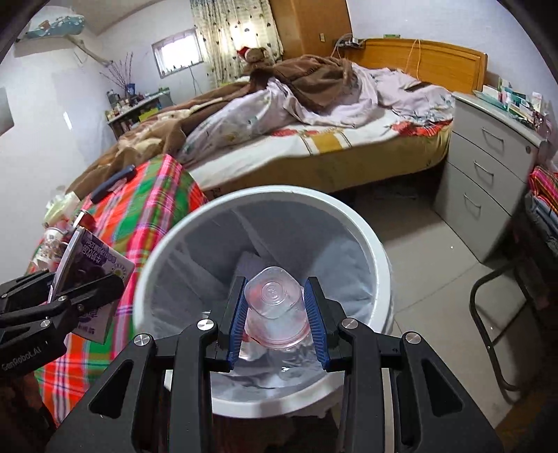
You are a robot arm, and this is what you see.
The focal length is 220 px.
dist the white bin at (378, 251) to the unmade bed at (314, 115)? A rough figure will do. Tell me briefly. Roughly 0.74m.
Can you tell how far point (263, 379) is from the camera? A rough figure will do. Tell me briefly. About 0.23m from the camera.
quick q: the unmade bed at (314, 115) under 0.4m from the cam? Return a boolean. False
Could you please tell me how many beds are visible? One bed
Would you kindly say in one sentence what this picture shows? The picture shows a robot gripper in front of an open, lined white bin in a lived-in bedroom.
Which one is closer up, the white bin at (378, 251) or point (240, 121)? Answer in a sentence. The white bin at (378, 251) is in front.
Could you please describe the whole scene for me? A round white bin with a grey liner stands open in a bedroom, with black gripper fingers and a clear, rounded object in front of it. Behind it is an unmade bed with rumpled brown and pale covers, and a grey drawer unit stands to the right. On the left, a surface covered with a bright plaid cloth holds assorted items.
